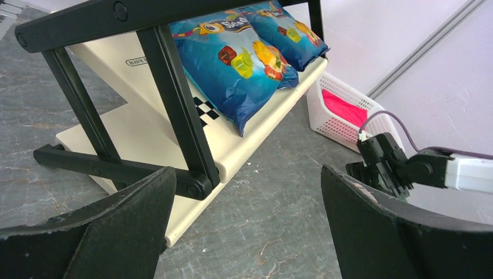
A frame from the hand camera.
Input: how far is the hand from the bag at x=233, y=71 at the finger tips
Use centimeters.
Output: 17.2 cm
